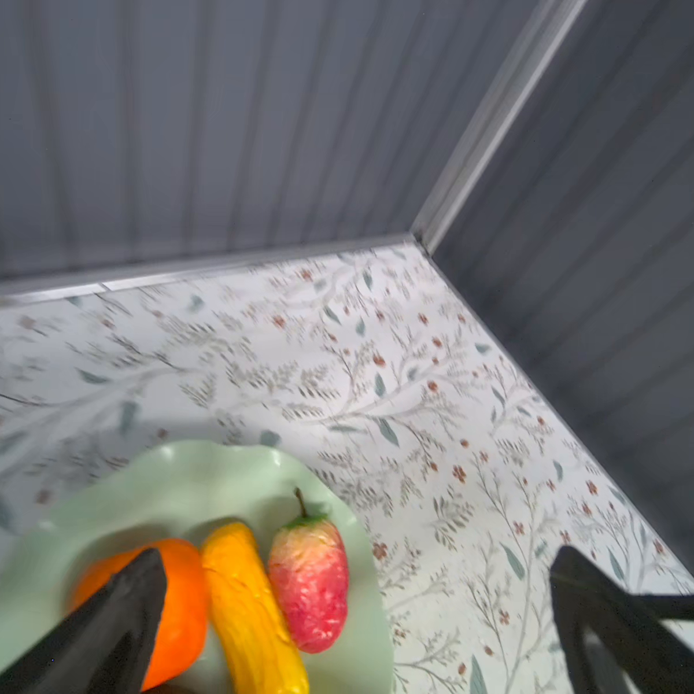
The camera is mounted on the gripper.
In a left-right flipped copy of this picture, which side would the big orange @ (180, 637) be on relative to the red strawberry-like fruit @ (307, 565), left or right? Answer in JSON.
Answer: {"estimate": "right"}
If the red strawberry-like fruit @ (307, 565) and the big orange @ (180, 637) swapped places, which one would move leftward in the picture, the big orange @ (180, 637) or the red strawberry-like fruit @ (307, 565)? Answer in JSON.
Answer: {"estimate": "the red strawberry-like fruit"}
